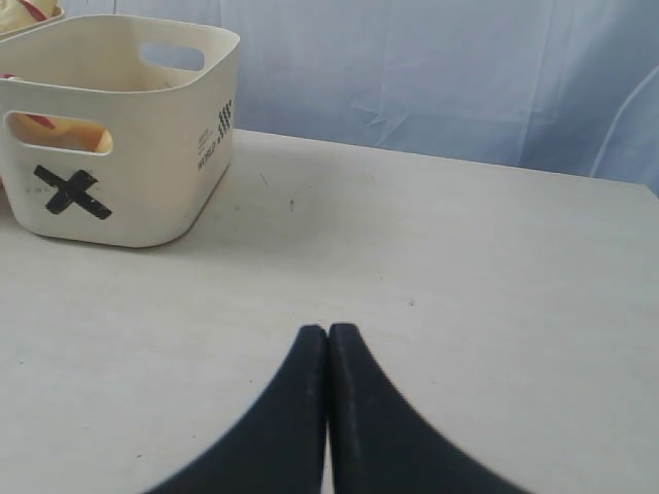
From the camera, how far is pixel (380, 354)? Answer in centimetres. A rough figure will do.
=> Maybe 36 cm.
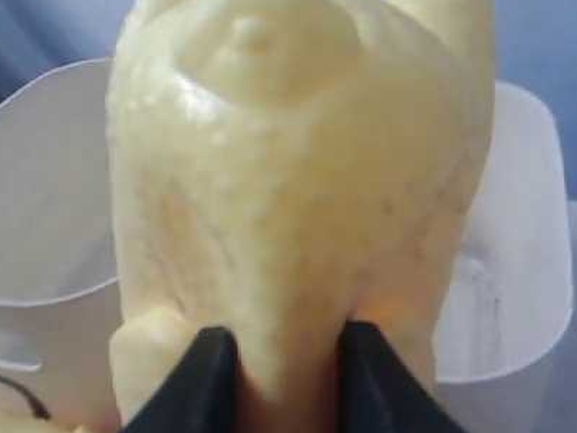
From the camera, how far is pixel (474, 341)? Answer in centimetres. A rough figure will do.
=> Maybe 48 cm.
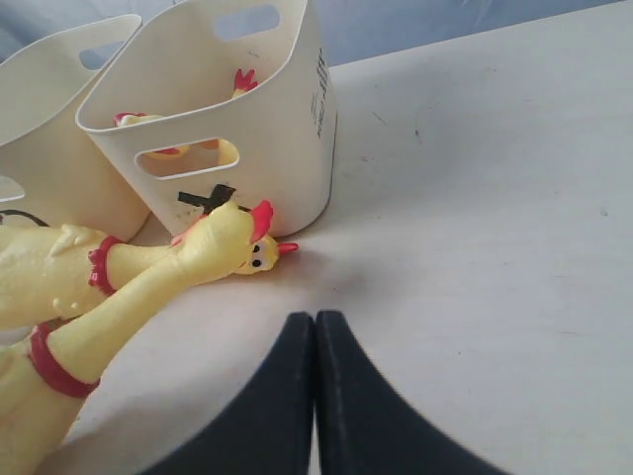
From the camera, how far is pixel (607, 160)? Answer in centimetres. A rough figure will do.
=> Maybe 38 cm.
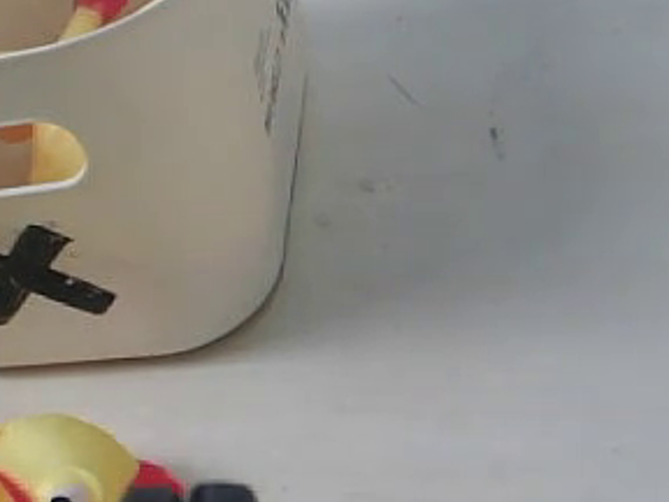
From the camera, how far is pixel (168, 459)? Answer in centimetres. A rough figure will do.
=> Maybe 39 cm.
